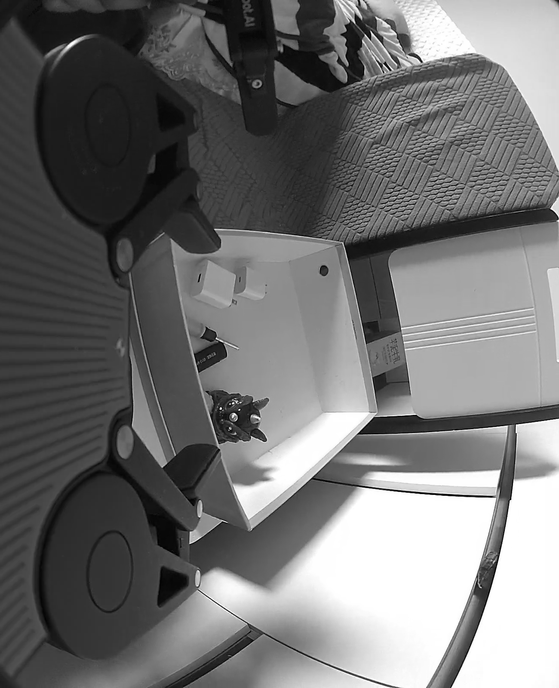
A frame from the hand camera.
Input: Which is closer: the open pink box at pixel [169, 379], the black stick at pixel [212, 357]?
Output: the open pink box
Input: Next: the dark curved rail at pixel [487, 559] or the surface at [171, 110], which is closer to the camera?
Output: the surface at [171, 110]
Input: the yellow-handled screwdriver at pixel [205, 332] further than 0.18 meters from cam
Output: yes
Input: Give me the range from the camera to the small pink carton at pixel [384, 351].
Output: approx. 1.255 meters
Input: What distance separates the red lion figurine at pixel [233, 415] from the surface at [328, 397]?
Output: approx. 0.246 meters
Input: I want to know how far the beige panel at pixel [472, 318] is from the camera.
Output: approx. 0.416 meters
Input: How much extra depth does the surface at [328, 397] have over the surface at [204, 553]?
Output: approx. 0.128 meters
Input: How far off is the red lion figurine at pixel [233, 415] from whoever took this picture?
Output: approx. 0.324 meters
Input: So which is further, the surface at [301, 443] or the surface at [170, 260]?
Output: the surface at [301, 443]
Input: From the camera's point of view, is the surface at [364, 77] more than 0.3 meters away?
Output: yes
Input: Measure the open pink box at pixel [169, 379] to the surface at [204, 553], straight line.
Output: approx. 0.320 meters
